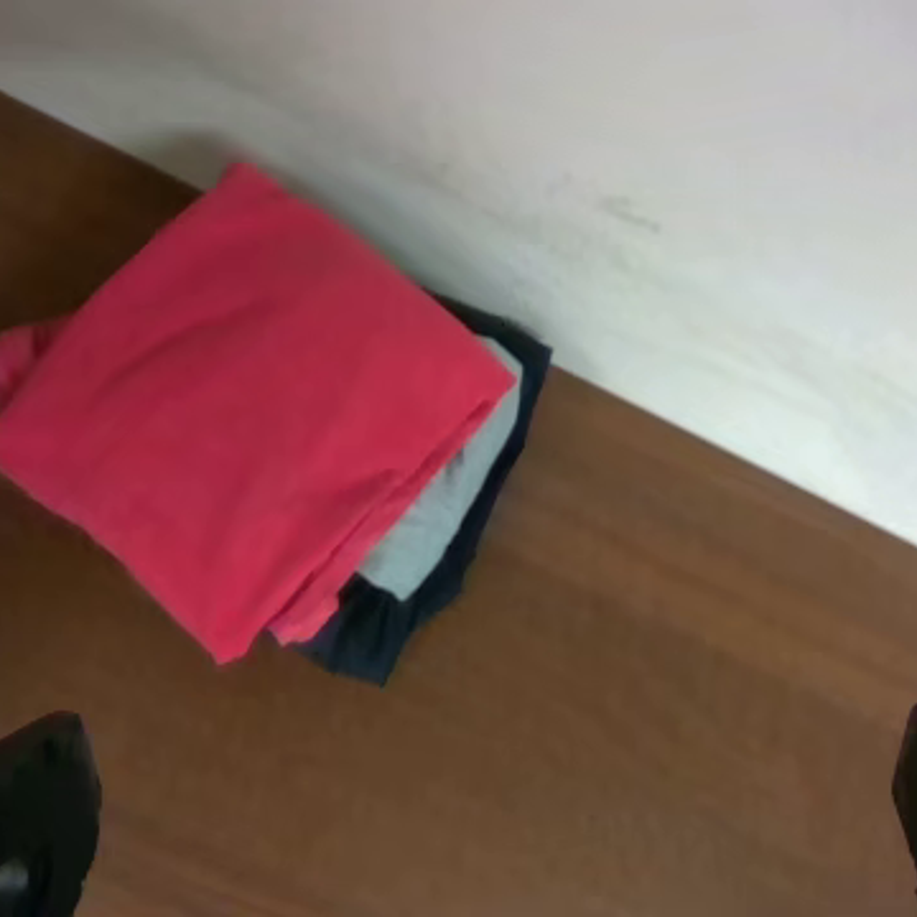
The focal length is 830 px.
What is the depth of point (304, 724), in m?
0.491
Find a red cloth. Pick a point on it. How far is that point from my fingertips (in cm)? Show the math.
Where the fingertips would meet: pixel (495, 753), depth ≈ 9.5 cm
Red cloth: pixel (238, 416), depth ≈ 44.5 cm
Ahead = object depth − fingertip depth = 44.5 − 9.5 = 35.0 cm
Right of the fingertips ≈ -14.2 cm
Down from the fingertips ≈ -5.8 cm
Distance = √(ahead² + right² + down²) = √(35.0² + (-14.2)² + (-5.8)²) = 38.2 cm
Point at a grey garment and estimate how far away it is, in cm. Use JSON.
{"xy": [408, 551], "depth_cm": 47.0}
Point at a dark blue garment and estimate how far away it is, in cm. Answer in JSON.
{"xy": [357, 645], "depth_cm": 48.9}
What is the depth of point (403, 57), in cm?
44.2
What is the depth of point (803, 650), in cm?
59.5
